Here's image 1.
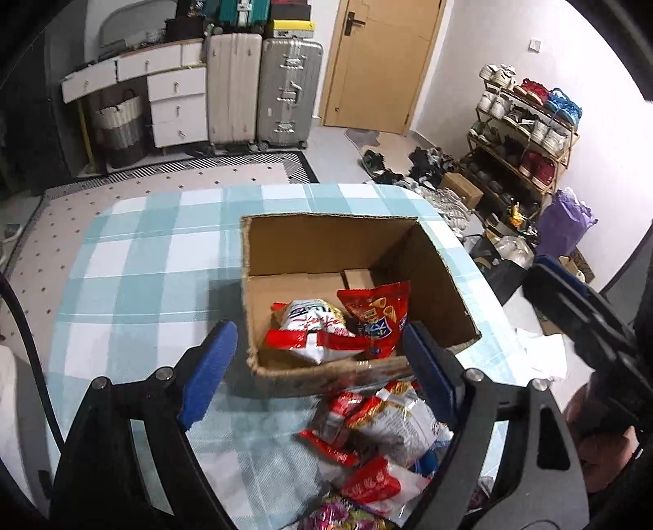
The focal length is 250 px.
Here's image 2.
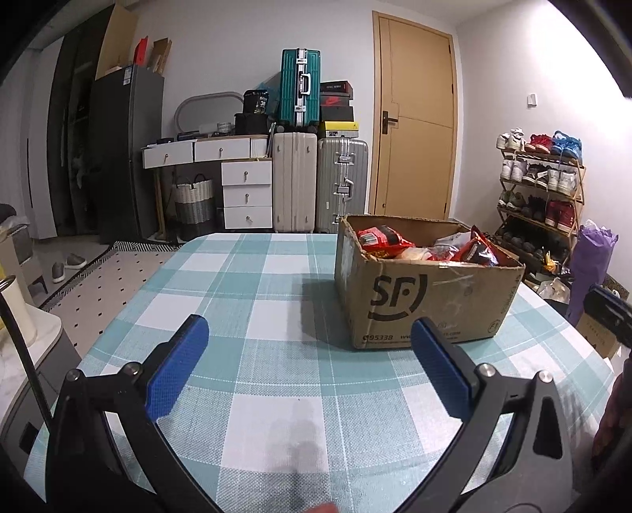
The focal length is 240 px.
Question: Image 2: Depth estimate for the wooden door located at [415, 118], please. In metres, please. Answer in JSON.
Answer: {"answer_m": 1.946}

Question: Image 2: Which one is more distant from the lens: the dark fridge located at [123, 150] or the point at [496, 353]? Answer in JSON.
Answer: {"answer": "dark fridge located at [123, 150]"}

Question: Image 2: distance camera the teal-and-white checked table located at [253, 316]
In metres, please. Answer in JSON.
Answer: {"answer_m": 0.285}

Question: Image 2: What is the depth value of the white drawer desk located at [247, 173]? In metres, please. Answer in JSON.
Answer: {"answer_m": 1.555}

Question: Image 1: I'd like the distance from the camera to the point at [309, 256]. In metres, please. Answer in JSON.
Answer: {"answer_m": 0.299}

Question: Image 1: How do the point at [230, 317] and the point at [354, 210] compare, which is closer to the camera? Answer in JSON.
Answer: {"answer": "point at [230, 317]"}

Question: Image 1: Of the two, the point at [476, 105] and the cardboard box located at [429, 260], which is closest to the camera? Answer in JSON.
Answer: {"answer": "cardboard box located at [429, 260]"}

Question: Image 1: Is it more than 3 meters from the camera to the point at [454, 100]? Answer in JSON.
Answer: {"answer": false}

